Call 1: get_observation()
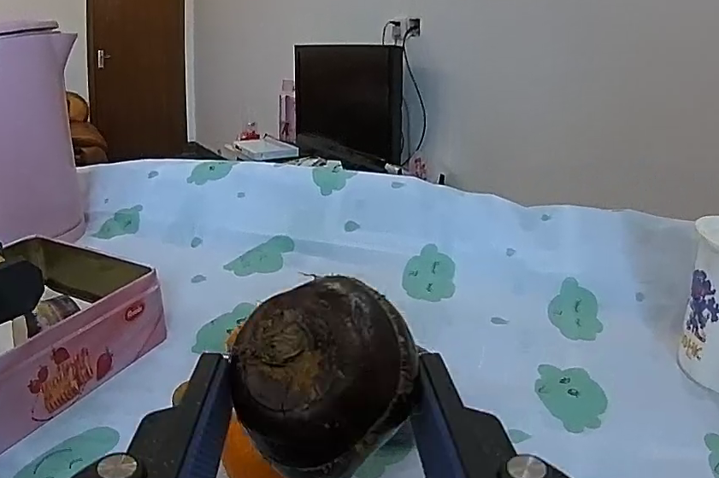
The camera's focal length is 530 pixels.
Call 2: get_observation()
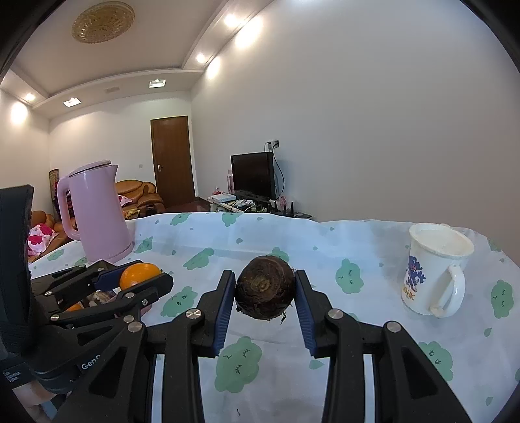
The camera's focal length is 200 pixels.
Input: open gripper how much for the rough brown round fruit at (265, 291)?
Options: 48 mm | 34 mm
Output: 34 mm
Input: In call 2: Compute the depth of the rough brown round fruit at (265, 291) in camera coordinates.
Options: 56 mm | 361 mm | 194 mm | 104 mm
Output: 104 mm
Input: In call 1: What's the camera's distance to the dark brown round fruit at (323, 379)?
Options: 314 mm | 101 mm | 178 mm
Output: 101 mm
